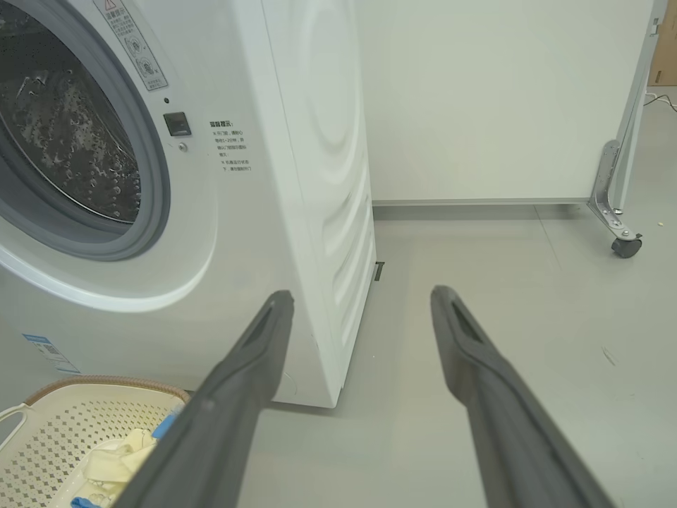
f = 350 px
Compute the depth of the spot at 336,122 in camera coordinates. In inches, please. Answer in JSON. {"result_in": 19.2}
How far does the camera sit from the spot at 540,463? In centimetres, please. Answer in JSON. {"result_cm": 5.9}
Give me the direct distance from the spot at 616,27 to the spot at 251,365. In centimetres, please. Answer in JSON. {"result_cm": 101.3}
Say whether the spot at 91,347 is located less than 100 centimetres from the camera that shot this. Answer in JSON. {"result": true}
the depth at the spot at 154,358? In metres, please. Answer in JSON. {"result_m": 0.593}
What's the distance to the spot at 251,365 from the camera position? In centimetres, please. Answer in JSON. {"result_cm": 8.4}
